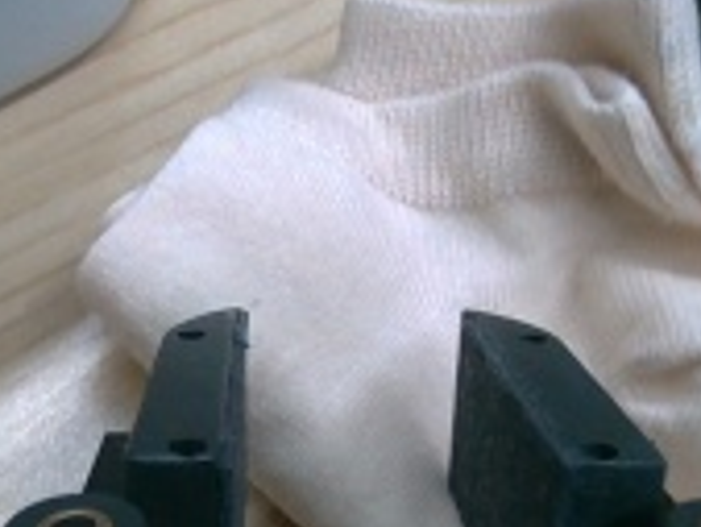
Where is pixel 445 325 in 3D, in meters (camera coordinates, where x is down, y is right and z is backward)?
(0.008, 0.011, -0.109)

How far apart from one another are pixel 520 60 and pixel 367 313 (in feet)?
0.148

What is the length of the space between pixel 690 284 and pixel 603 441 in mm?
41

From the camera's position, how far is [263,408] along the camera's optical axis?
9.7 centimetres

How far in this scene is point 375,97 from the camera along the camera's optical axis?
0.132 metres

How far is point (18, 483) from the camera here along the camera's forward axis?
0.366ft

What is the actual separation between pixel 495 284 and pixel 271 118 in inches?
1.40

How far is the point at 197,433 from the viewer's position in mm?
71

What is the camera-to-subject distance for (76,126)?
148mm

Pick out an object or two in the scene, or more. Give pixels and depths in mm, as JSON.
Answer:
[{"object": "sock", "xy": [545, 230], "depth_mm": 119}]

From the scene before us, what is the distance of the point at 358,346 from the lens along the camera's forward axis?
10.3cm

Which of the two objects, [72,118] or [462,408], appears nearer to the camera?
[462,408]

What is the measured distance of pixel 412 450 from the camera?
9.9 centimetres

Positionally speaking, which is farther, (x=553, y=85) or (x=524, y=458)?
(x=553, y=85)

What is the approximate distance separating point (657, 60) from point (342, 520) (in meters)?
0.066

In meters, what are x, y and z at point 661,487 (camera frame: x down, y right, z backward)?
(0.017, 0.024, -0.071)

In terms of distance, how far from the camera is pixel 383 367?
0.103 m

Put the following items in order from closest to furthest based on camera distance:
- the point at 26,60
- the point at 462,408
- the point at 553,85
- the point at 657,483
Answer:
1. the point at 657,483
2. the point at 462,408
3. the point at 553,85
4. the point at 26,60
